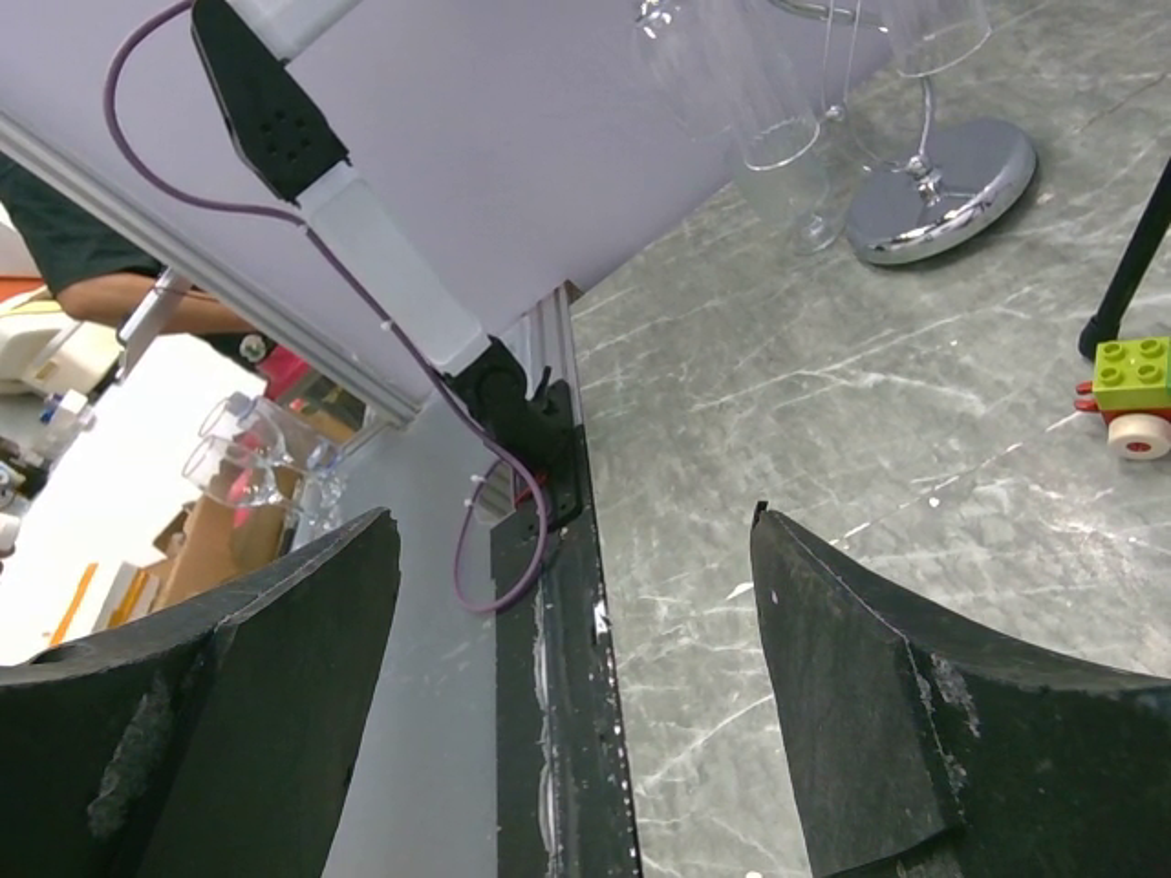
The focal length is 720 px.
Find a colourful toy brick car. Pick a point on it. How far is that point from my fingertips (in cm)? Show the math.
Where the fingertips would meet: pixel (572, 524), depth ≈ 14.9 cm
Colourful toy brick car: pixel (1128, 392), depth ≈ 36.5 cm
Ahead = object depth - fingertip depth = 36.5 - 14.9 = 21.6 cm
Right of the fingertips ≈ 27.7 cm
Down from the fingertips ≈ -4.0 cm
Distance = √(ahead² + right² + down²) = √(21.6² + 27.7² + (-4.0)²) = 35.4 cm
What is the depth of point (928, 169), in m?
0.582
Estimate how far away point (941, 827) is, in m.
0.067
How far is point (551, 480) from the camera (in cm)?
71.2
